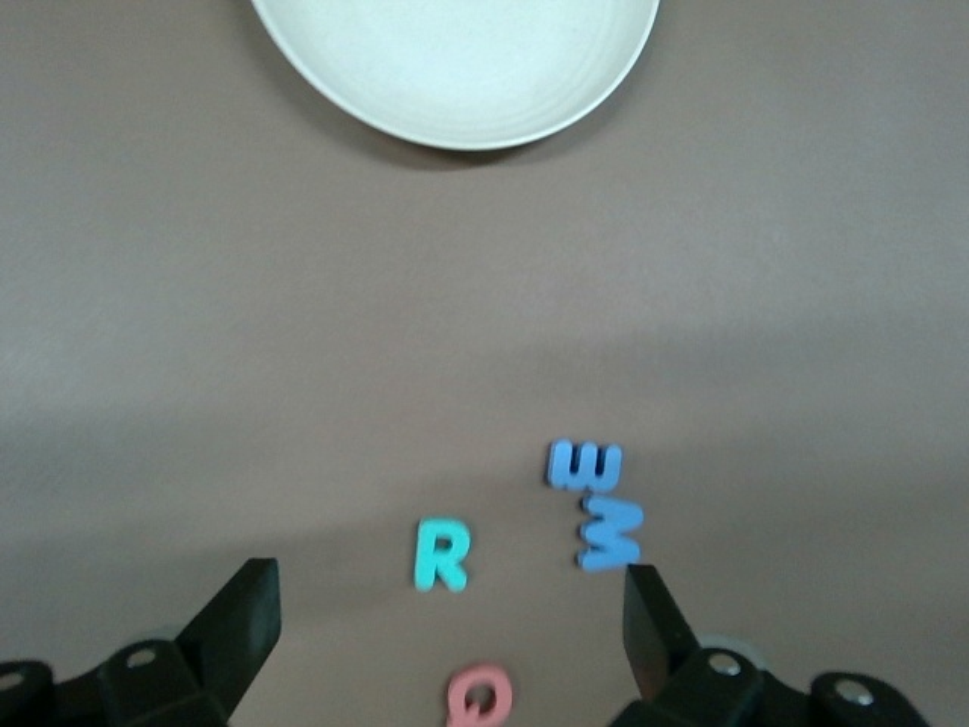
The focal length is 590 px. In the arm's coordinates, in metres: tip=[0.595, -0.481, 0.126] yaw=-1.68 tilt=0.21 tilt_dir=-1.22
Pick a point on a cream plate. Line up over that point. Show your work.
Cream plate: pixel (448, 74)
Where the gripper would land: (420, 494)
Gap right in the image ≈ 0.017 m
Gap up in the image ≈ 0.208 m
Image right, in the arm's axes = (cos(yaw), sin(yaw)) = (cos(-1.68), sin(-1.68)) = (-0.109, -0.994)
Image up, in the arm's axes = (-sin(yaw), cos(yaw)) = (0.994, -0.109)
Move = gap right × image right + gap up × image up = 0.017 × (-0.109, -0.994) + 0.208 × (0.994, -0.109) = (0.205, -0.040) m
Target = tip + move = (0.595, -0.481) + (0.205, -0.040) = (0.800, -0.521) m
Distance to move = √(0.205² + (-0.040)²) = 0.209 m
Lined up already (within 0.02 m)? 0.209 ≥ 0.02, so no
